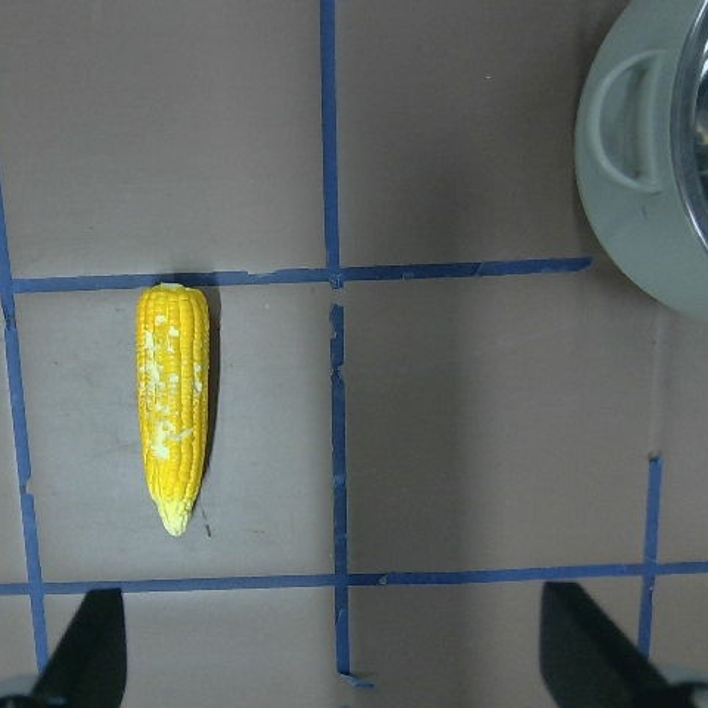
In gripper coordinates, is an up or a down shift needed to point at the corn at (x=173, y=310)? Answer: Up
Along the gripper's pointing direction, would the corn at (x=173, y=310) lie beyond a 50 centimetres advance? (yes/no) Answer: No
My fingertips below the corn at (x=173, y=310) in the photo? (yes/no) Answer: Yes
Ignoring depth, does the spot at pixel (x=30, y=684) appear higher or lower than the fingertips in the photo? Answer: Lower
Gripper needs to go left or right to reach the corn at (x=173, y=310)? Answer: Left
